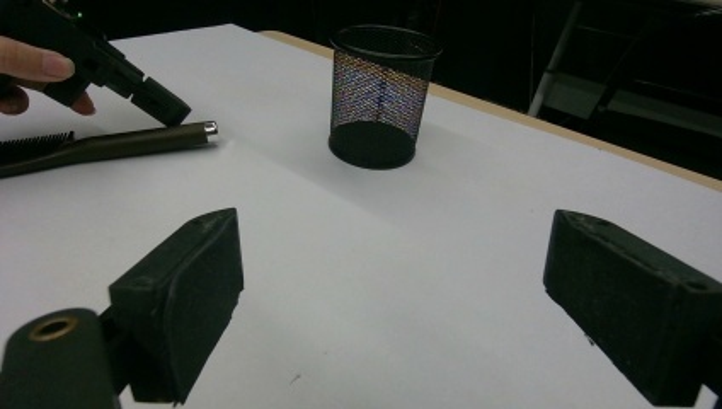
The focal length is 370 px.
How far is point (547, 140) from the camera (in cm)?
40.6
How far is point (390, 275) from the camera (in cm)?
23.2
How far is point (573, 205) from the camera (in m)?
0.313
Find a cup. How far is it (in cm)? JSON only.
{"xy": [383, 55], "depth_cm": 26.2}
